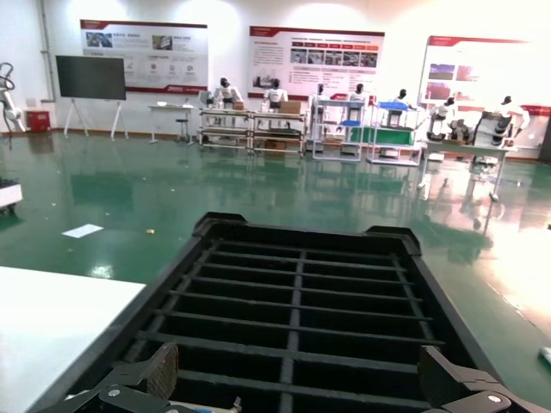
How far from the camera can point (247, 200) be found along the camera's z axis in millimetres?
3575

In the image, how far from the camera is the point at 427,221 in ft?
11.278

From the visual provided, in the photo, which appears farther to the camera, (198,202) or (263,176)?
(263,176)

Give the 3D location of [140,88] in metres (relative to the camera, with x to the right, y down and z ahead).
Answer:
(-2.702, -2.389, 6.639)

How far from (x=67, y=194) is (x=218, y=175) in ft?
5.785

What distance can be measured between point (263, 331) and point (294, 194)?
11.776 feet

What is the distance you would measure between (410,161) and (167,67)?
4.930m

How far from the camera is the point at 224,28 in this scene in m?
6.359

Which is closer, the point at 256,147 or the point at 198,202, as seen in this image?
the point at 198,202

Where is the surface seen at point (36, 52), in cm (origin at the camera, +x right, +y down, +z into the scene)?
(-451.2, -294.2, 625.4)

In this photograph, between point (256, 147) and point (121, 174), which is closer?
point (121, 174)

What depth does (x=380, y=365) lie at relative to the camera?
0.296m

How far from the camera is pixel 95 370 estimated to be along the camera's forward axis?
263 mm

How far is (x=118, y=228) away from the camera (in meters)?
2.739

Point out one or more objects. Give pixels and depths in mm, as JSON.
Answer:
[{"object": "container", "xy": [301, 301], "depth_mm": 414}]

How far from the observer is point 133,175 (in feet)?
14.145

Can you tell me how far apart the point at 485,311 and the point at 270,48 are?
19.278 feet

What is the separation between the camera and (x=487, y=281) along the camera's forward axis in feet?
7.799
